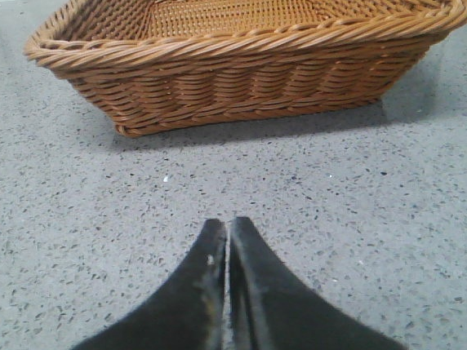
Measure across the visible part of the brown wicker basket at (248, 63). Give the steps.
Physical span: about 21.2 cm
Edge pixels: (24, 54), (424, 54)
Apparent span = 424 - 24 = 400 px
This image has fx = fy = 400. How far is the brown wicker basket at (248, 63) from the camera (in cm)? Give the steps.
Distance from the camera = focal length * physical span / apparent span = 400 * 21.2 / 400 = 21.2 cm
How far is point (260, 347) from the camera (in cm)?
5.3
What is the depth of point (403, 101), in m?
0.263
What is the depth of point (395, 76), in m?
0.241
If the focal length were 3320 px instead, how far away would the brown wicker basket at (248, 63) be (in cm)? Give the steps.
Distance from the camera = focal length * physical span / apparent span = 3320 * 21.2 / 400 = 176.0 cm
